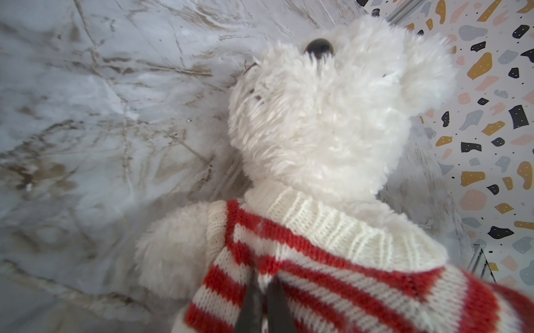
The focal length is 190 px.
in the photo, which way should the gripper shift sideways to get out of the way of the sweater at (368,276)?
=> left
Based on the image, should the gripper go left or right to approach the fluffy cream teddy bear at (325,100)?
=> right
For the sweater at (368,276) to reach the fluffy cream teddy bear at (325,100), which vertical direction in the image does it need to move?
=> up
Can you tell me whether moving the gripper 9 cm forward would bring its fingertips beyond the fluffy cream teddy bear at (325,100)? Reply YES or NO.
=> YES.
